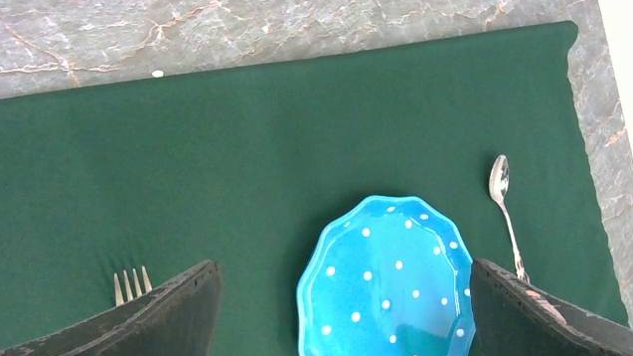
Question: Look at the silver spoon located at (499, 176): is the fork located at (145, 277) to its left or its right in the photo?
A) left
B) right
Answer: A) left

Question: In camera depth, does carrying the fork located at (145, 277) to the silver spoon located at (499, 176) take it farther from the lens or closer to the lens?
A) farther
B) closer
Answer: A) farther

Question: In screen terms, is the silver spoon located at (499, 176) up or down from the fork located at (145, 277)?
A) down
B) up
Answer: B) up

